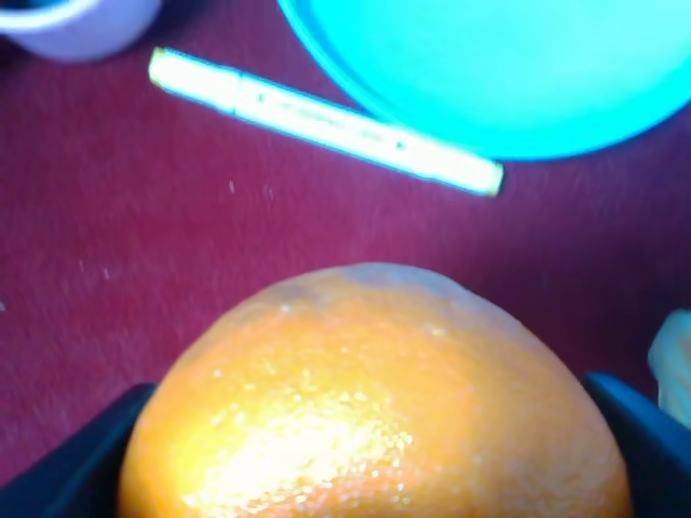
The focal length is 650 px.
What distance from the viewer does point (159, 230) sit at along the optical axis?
283 millimetres

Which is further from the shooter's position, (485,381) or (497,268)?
(497,268)

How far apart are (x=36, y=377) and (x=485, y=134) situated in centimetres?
21.6

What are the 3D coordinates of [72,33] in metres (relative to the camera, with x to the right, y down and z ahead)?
(-0.105, -0.086, 0.249)

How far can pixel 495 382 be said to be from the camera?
0.081 meters

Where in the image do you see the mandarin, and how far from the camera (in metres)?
[371,399], 0.077 metres

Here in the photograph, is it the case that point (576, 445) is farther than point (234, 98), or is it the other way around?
point (234, 98)

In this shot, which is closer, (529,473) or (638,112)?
(529,473)

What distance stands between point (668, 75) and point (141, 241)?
0.753 ft

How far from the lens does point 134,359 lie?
0.285m

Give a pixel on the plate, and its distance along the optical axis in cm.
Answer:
[498, 65], 28.0 cm

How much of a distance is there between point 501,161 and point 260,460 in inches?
9.31

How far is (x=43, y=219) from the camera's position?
281 millimetres

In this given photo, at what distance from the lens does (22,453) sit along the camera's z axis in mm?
284

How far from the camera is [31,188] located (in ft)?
0.920

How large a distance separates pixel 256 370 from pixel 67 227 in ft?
0.756

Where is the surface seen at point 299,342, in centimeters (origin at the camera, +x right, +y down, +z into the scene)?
(-0.7, 1.0, 8.3)

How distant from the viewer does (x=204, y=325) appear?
286 mm

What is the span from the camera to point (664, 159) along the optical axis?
0.292 metres
